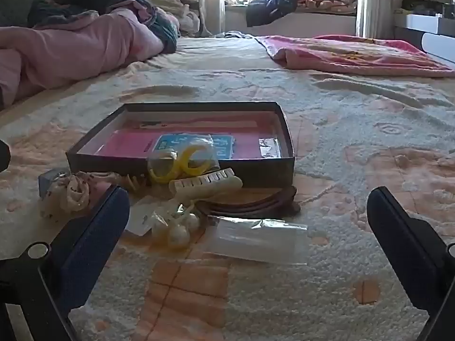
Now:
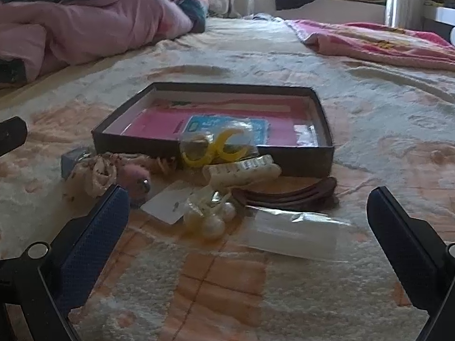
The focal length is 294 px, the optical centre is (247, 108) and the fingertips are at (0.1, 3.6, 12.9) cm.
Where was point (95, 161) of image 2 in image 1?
[69, 180]
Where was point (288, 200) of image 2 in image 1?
[250, 209]
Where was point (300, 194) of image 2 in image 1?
[261, 204]
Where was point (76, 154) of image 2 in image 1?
[52, 174]
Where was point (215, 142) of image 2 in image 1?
[179, 158]
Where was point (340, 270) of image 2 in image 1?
[300, 272]
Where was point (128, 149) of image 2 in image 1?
[99, 168]
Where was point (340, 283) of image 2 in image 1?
[300, 284]
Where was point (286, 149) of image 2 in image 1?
[247, 162]
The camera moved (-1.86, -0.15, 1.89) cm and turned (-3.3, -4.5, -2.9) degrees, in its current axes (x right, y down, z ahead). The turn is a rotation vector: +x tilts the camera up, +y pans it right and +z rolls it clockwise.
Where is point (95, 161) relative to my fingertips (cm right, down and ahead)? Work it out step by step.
Same point in image 1: (69, 180)
Lens distortion: too large to triangulate
Depth by eye ≈ 25.8 cm
Right of the camera ≈ -15.0 cm
Down from the camera ≈ 5.3 cm
From the fingertips = (right, down, depth) - fingertips = (-15.0, 5.3, 25.8) - (0.1, 3.6, 12.9) = (-15.1, 1.7, 12.9) cm
If I closed now, would that point be between the fingertips? no
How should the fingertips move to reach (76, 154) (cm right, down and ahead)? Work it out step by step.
Same point in image 1: (52, 174)
Lens distortion: too large to triangulate
Depth by eye ≈ 29.7 cm
Right of the camera ≈ -20.0 cm
Down from the camera ≈ 5.4 cm
From the fingertips = (right, down, depth) - fingertips = (-20.0, 5.4, 29.7) - (0.1, 3.6, 12.9) = (-20.1, 1.8, 16.8) cm
If I closed now, would that point be between the fingertips? no
